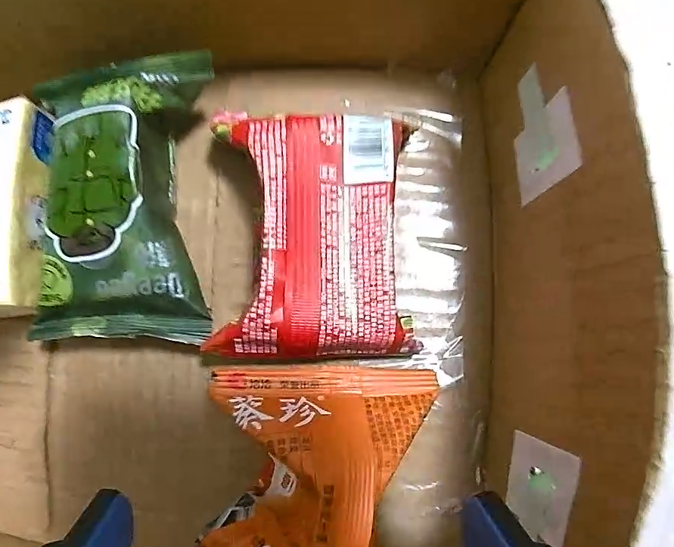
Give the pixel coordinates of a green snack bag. <110, 203>
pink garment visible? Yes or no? No
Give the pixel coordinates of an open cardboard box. <572, 279>
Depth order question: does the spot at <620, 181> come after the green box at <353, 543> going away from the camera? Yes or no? Not in view
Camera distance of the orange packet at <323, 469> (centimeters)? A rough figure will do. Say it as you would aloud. Fourteen centimetres
